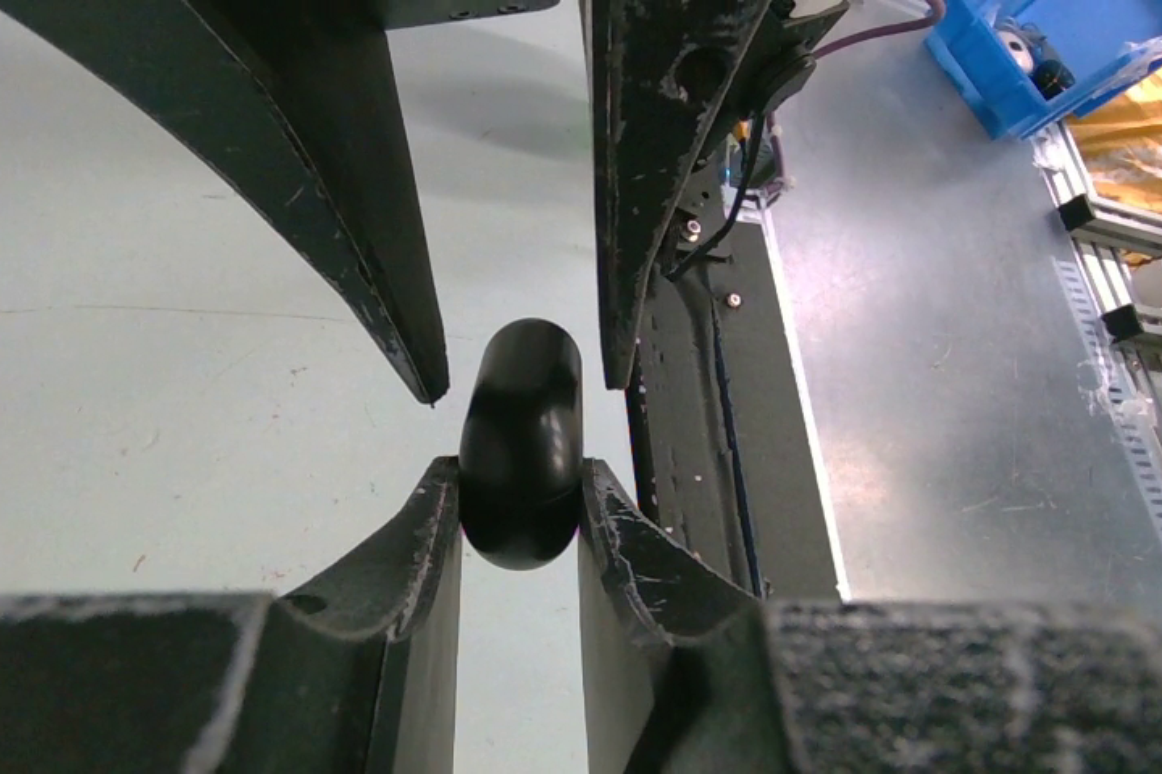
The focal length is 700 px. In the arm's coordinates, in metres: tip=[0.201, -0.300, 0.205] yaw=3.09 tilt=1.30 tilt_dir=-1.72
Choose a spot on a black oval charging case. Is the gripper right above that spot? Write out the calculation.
Black oval charging case: pixel (522, 437)
Spot straight below the gripper: (528, 476)
Error right in the image ≈ -0.010 m
Error up in the image ≈ -0.001 m
Image right, in the arm's axes = (cos(yaw), sin(yaw)) = (cos(3.09), sin(3.09)) = (-0.999, 0.052)
Image up, in the arm's axes = (-sin(yaw), cos(yaw)) = (-0.052, -0.999)
Move = error right * image right + error up * image up = -0.010 * (-0.999, 0.052) + (-0.001) * (-0.052, -0.999) = (0.010, 0.000) m
New position = tip + move = (0.201, -0.300) + (0.010, 0.000) = (0.211, -0.300) m
Distance to move = sqrt(0.010^2 + 0.000^2) = 0.010 m
Lined up (within 0.02 m)? 0.010 < 0.02, so yes
